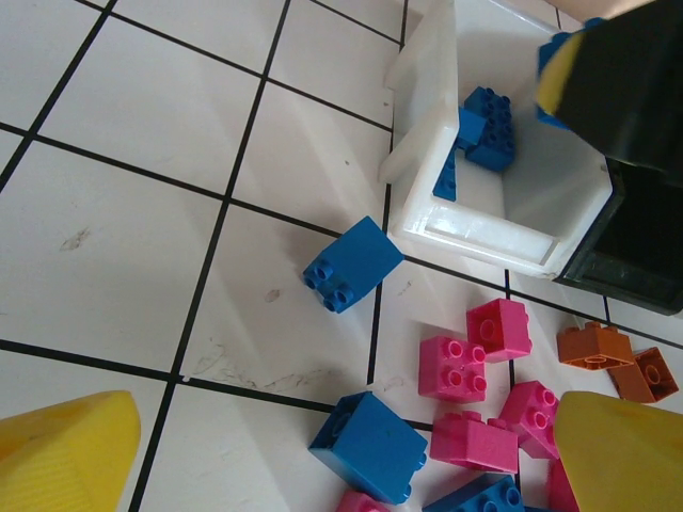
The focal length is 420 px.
[request] Would the camera flash's light be stronger by the time it reached the blue lego @ x=364, y=442 than at the blue brick @ x=494, y=152?
[reply] yes
[request] After mirroring the image horizontally, which of the two has the smaller x coordinate, the blue lego @ x=364, y=442 or the blue brick @ x=494, y=152?
[reply] the blue brick
[request] If I exchange the positions of the blue lego @ x=364, y=442 and the blue brick @ x=494, y=152, which way does the blue brick @ x=494, y=152 travel in this photo, left or right?
[reply] left
